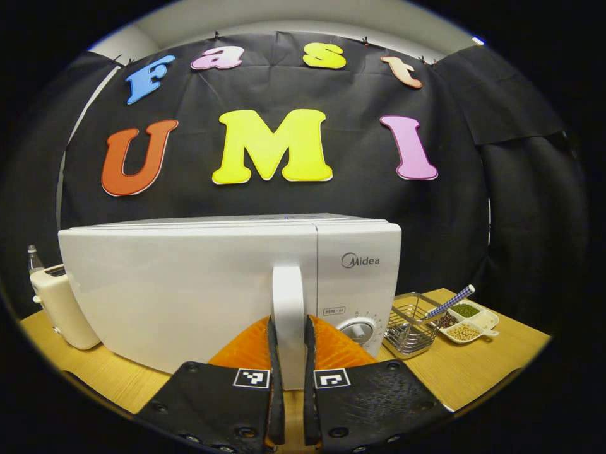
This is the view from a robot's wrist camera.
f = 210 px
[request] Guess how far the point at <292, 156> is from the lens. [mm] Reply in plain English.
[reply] Along the camera's viewing axis, the point at <292, 156> is 523 mm out.
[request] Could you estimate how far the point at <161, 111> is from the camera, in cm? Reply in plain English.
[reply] The point at <161, 111> is at a depth of 45.0 cm.
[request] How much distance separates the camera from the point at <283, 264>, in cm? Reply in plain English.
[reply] The camera is separated from the point at <283, 264> by 13.6 cm.
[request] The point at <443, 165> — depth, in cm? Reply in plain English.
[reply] In camera coordinates, the point at <443, 165> has a depth of 52.7 cm.
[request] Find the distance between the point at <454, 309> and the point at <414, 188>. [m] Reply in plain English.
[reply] Measured in 3D, the distance from the point at <454, 309> to the point at <414, 188> is 0.393 m.
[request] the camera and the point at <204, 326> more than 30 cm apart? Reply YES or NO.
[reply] NO
